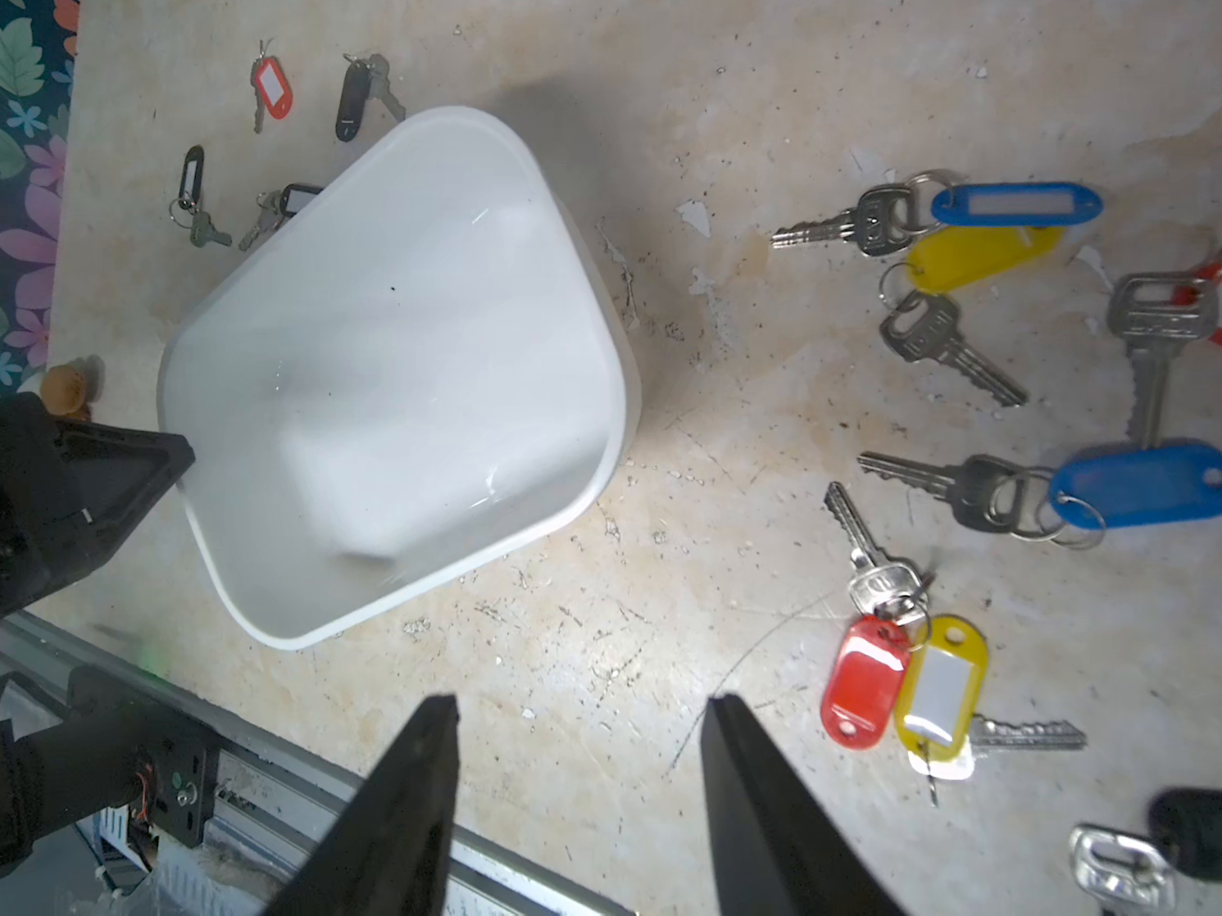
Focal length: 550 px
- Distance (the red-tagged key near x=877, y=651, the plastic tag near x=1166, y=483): 10.1 cm.
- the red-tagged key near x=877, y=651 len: 4.8 cm.
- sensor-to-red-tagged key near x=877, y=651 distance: 20.7 cm.
